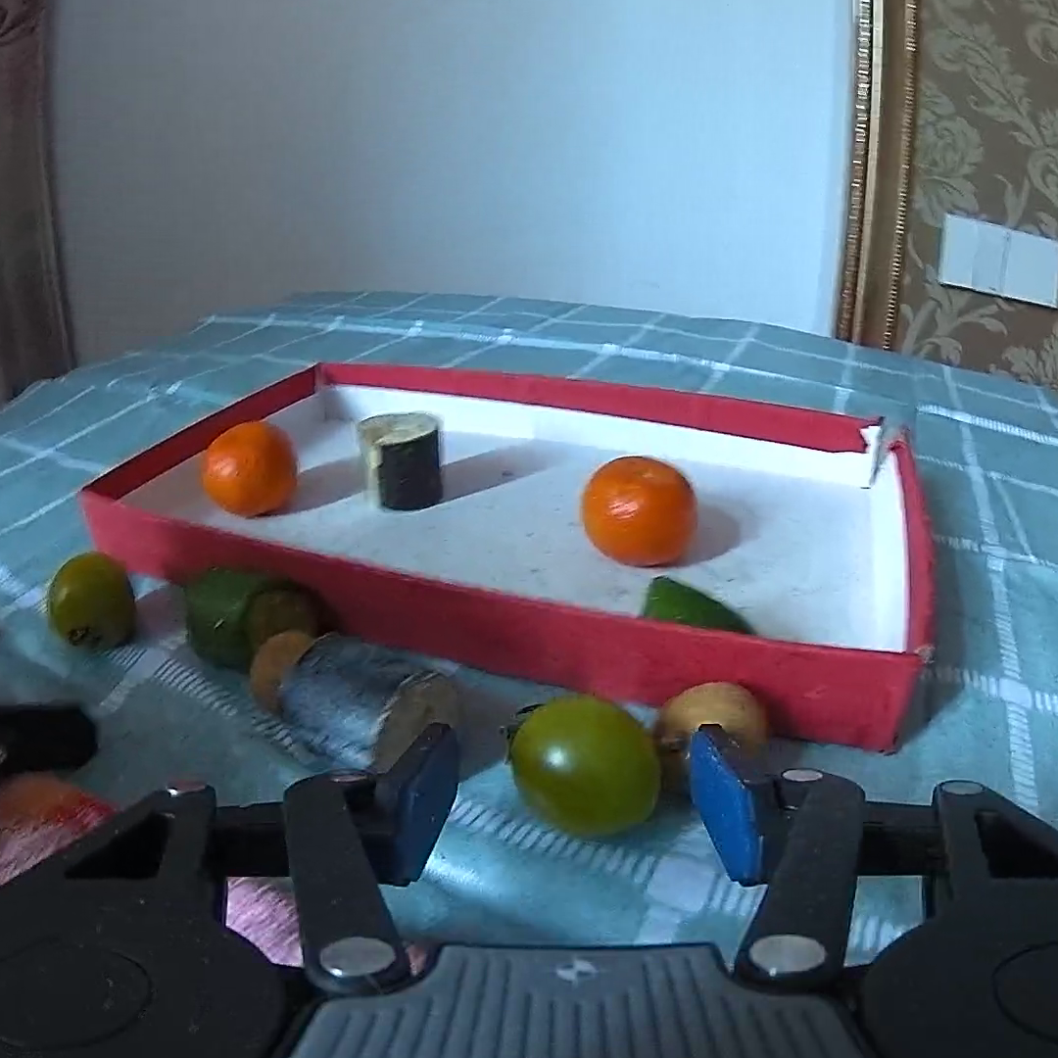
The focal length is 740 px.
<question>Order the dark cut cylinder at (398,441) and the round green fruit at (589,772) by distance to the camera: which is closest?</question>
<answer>round green fruit</answer>
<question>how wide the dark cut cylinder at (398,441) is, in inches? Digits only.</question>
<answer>1.2</answer>
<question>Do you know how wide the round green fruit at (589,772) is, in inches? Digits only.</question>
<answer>1.2</answer>
